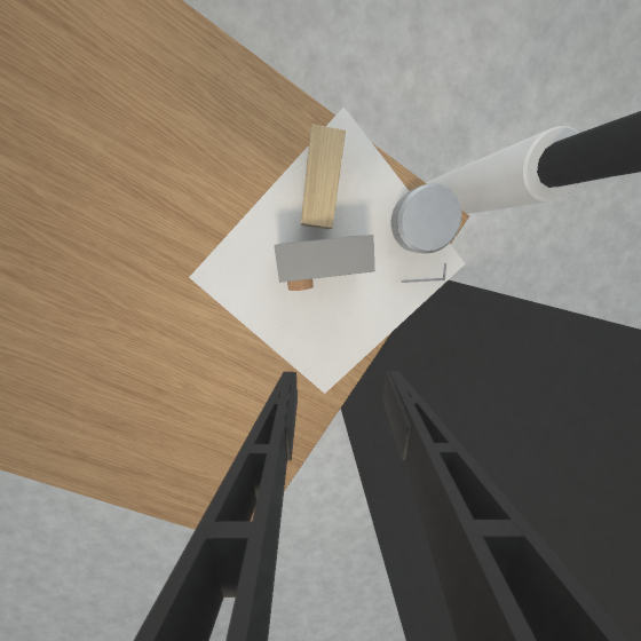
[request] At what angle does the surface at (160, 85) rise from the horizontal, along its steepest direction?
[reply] about 0°
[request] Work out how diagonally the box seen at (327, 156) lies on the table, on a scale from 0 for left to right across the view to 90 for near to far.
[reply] about 83°
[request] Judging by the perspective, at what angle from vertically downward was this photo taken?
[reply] about 17°
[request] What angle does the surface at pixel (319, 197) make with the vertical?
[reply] about 90°
